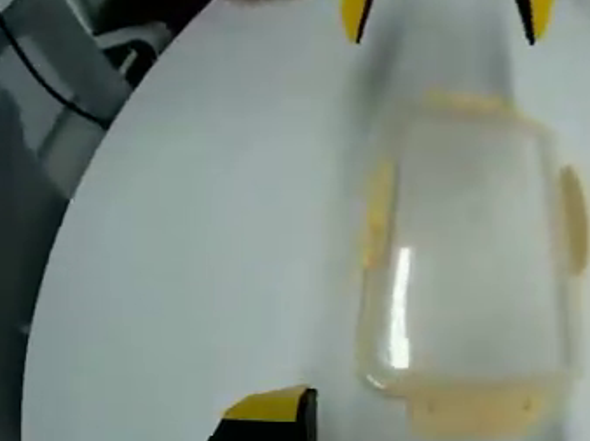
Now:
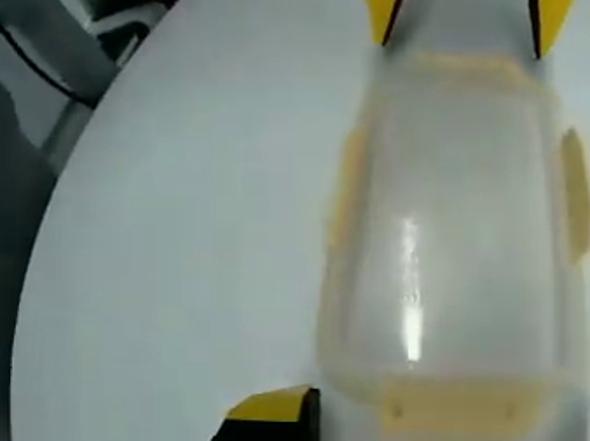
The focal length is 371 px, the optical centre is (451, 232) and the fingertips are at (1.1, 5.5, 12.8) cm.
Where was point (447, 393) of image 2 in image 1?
[465, 391]
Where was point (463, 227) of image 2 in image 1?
[472, 243]
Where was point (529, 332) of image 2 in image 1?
[535, 335]
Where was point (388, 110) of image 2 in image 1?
[403, 142]
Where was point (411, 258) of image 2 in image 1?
[423, 269]
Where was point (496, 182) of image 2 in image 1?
[500, 201]
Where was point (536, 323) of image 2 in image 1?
[541, 328]
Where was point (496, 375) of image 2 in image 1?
[506, 374]
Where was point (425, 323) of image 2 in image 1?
[439, 328]
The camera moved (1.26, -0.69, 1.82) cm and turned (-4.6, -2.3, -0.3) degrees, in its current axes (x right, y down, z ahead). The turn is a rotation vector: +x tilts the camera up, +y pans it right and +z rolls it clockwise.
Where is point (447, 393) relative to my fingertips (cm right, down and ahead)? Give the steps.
Same point in image 1: (465, 391)
Lens distortion: small
Without the rotation = (465, 391) rotated by (4.6, 2.3, 0.3) degrees = (479, 357)
Parallax in y = 357 - 393 = -36 px
Pixels from centre = 357 - 232 = 125 px
Depth = (focal length * move down - pixels from centre * move ahead) / parallax = (371 * (-0.69) - 125 * 1.82) / (-36) = (-255.99 - 227.5) / (-36) = -483.49 / (-36) = 13.4 cm
Right of the camera ≈ -0.2 cm
Down from the camera ≈ 6.2 cm
From the fingertips = (right, down, depth) - fingertips = (-0.2, 6.2, 13.4) - (1.1, 5.5, 12.8) = (-1.3, 0.7, 0.6) cm
Between the fingers? maybe
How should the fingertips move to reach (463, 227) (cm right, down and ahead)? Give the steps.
Same point in image 1: (472, 243)
Lens distortion: small
Without the rotation = (472, 243) rotated by (4.6, 2.3, 0.3) degrees = (487, 213)
Parallax in x = 487 - 463 = 24 px
Pixels from centre = 487 - 451 = 36 px
Depth = (focal length * move right - pixels from centre * move ahead) / parallax = (371 * 1.26 - 36 * 1.82) / 24 = (467.46 - 65.52) / 24 = 401.94 / 24 = 16.7 cm
Right of the camera = (x - centre x) * depth / focal length = (463 - 451) * 16.7 / 371 = 0.5 cm
Down from the camera = (y - centre y) * depth / focal length = (227 - 232) * 16.7 / 371 = -0.2 cm
From the fingertips = (right, down, depth) - fingertips = (0.5, -0.2, 16.7) - (1.1, 5.5, 12.8) = (-0.6, -5.7, 3.9) cm
Between the fingers? no
